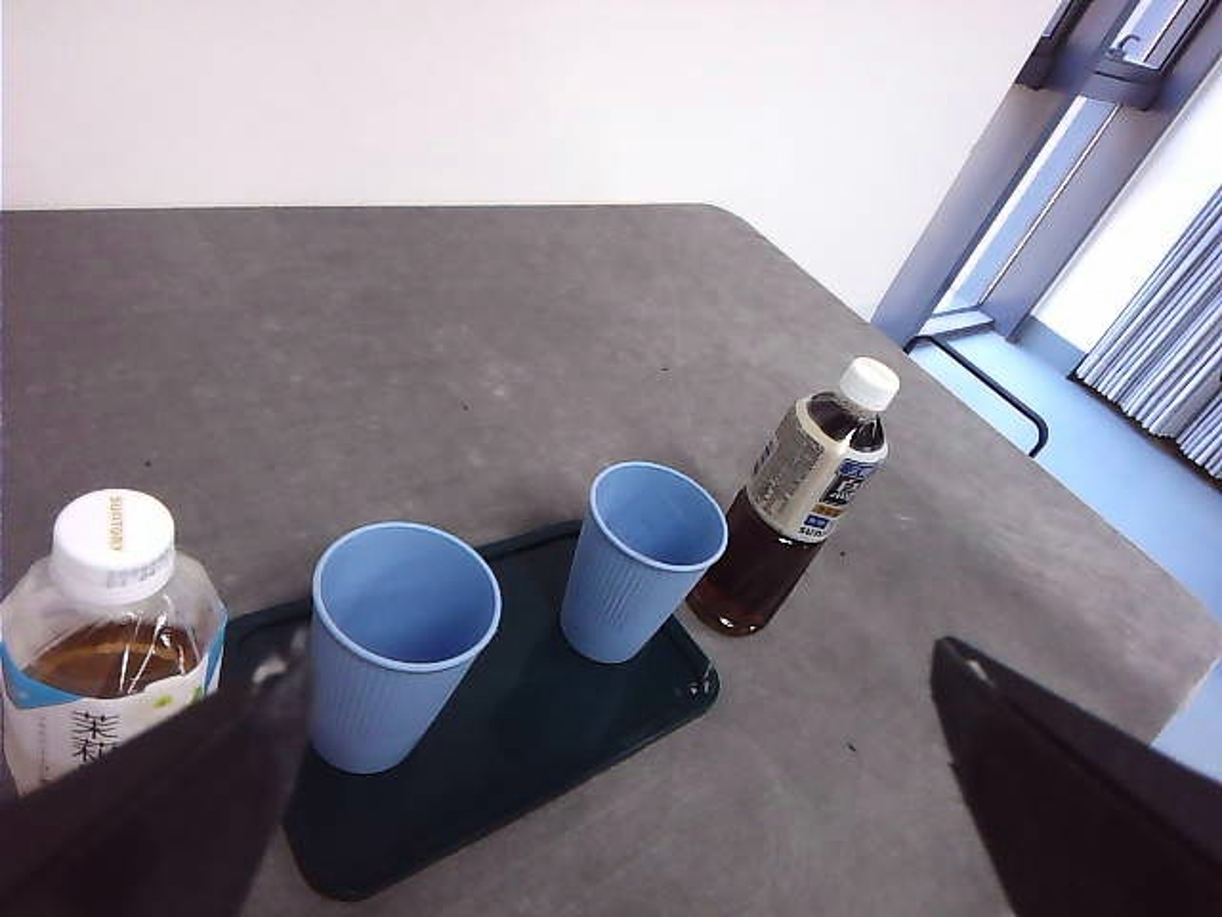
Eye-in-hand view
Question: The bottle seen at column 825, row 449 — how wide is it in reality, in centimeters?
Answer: ~5.9 cm

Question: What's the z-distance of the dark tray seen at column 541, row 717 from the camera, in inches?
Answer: ~19.5 in

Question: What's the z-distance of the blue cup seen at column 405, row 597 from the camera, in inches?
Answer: ~17.1 in

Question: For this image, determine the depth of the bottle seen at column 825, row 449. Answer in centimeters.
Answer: ~48.6 cm

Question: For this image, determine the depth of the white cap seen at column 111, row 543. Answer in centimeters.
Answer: ~24.2 cm

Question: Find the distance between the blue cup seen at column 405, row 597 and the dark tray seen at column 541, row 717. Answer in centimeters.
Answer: ~11.7 cm

